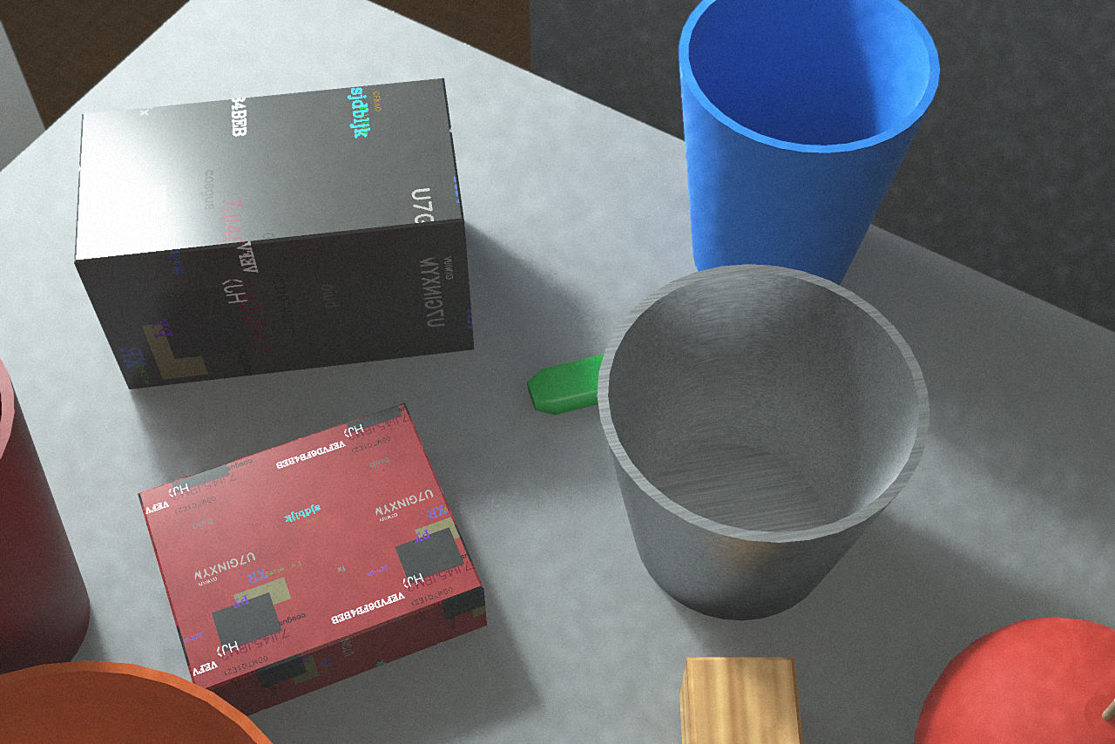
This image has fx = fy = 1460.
Query: Where along the depth axis is the spot at (740, 673), counting from the camera, in centimetres? Tell me briefly.
Result: That's 41.0cm.
Query: Where along the depth axis is the spot at (137, 645), counting from the camera, in centimetres? Tell me briefly.
Result: That's 44.7cm.
Query: Where along the depth axis is the box at pixel (273, 233), counting from the camera, in centimetres? Tell me briefly.
Result: That's 44.7cm.
